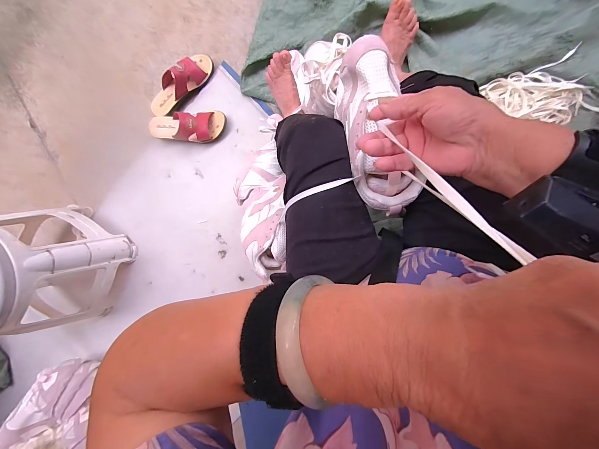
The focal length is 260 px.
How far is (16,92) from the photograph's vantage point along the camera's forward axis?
87.6cm

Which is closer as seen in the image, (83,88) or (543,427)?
(543,427)

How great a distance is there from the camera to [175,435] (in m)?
0.146

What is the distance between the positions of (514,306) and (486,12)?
88.3cm

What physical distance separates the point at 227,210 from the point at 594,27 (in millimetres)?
1034

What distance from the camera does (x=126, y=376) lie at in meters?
0.158

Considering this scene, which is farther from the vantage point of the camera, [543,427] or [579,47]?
[579,47]

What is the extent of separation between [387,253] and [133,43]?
977 mm

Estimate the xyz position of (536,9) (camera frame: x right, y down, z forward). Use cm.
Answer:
(58.9, -53.6, 65.1)

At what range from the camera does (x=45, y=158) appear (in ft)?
2.934

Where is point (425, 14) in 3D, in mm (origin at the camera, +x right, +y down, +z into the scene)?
(309, -517, 642)

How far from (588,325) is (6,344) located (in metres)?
1.416

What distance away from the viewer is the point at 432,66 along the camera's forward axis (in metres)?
0.659

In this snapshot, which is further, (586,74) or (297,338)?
(586,74)

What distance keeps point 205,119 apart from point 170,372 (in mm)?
725

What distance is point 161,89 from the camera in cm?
78.1

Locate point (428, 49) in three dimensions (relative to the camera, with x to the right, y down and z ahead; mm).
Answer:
(331, -451, 672)

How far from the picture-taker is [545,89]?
2.139 ft

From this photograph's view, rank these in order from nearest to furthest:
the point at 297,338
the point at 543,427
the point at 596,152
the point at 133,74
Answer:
the point at 543,427
the point at 297,338
the point at 596,152
the point at 133,74

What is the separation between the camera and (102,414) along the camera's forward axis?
0.518 ft

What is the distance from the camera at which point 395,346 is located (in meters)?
0.108

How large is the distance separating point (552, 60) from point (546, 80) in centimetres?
5.2

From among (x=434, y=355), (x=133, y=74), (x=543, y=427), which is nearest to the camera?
(x=543, y=427)
